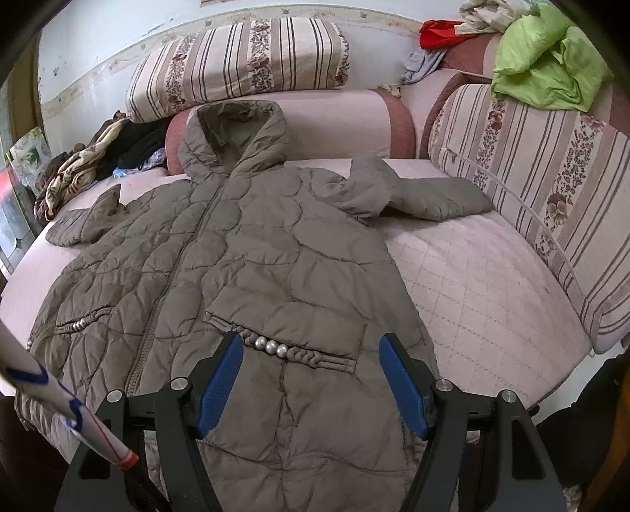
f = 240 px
Point column 349, row 84 — depth? (in m)
Answer:
Around 0.732 meters.
Which of point column 278, row 354 and point column 273, row 426 is the camera farther from?
Answer:
Point column 278, row 354 is further away.
Is point column 127, row 233 or point column 165, row 295 the nearer one?
Answer:
The closer one is point column 165, row 295.
depth from camera for point column 338, row 263
(in m)
Answer:
Approximately 0.258 meters.
So how far away from us is point column 152, row 182 in this picture? (in m)
Answer:
About 0.585 meters.
What is the true 3D distance from point column 165, row 295 to point column 127, row 233? (in m)
Answer:
Around 0.214 meters, point to point.
